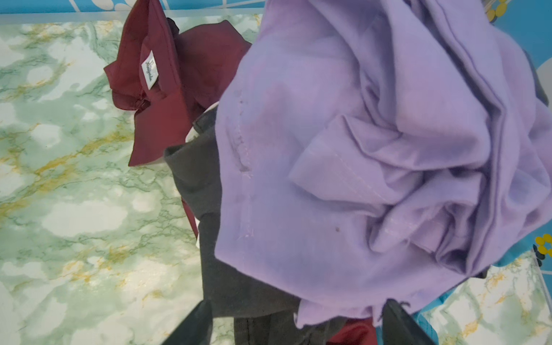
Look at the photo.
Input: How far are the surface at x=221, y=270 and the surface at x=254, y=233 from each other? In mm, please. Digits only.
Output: 70
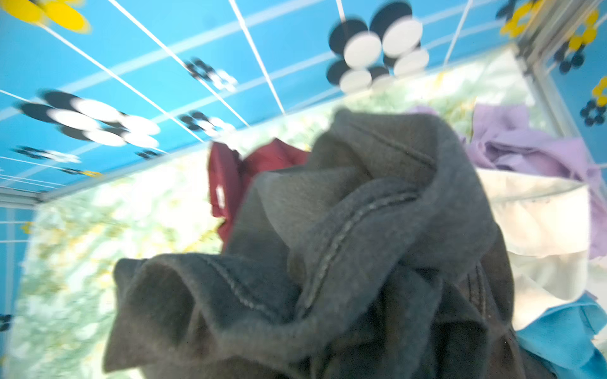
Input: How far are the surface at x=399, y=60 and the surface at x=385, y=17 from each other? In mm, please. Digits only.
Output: 79
